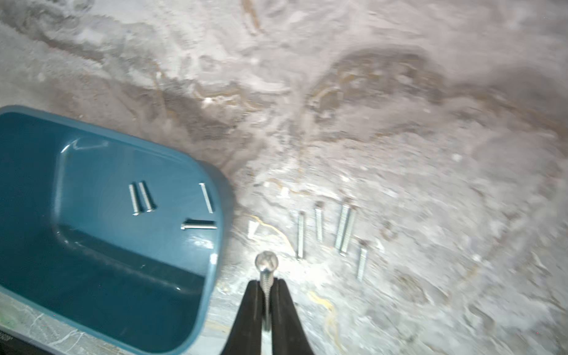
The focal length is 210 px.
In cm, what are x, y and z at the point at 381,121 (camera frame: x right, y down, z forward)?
(8.9, -4.9, 19.7)

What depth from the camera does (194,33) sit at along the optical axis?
20.7 centimetres

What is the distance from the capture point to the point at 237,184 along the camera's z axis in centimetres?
21.5

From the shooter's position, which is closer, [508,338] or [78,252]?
[508,338]

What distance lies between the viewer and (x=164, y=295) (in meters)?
0.22

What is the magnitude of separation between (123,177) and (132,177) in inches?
0.44

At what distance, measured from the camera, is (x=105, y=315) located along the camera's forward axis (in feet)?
0.61

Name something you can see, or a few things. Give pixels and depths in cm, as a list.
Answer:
- table (400, 86): 19.3 cm
- storage box (96, 261): 23.1 cm

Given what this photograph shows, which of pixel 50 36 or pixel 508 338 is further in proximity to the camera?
pixel 50 36

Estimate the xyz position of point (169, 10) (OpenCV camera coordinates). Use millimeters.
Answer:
(-121, -165, 207)

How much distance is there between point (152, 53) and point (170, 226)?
17.7cm

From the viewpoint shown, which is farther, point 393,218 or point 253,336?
point 393,218

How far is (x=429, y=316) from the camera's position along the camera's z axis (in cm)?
20.8

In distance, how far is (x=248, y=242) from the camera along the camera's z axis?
219mm

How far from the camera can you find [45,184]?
0.711ft

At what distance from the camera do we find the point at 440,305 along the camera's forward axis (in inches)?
8.11

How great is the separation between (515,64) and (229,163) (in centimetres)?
26.2

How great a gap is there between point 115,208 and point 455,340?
1.225 feet
